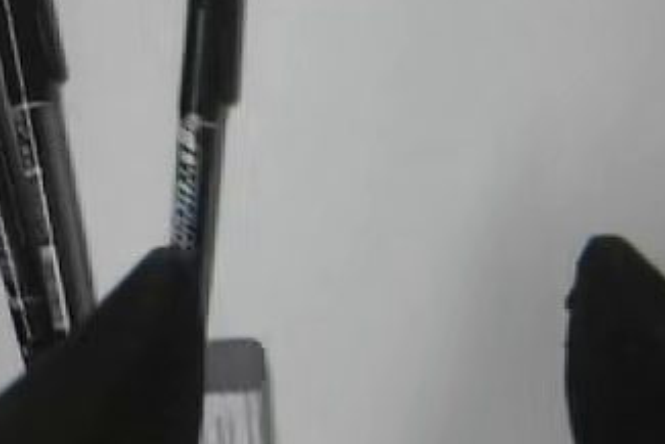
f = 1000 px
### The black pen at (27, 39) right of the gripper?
no

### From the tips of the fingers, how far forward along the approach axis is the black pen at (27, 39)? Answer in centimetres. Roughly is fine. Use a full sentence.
Moving straight along its axis, the tool tip reaches the level of the black pen at (27, 39) after 15 centimetres.

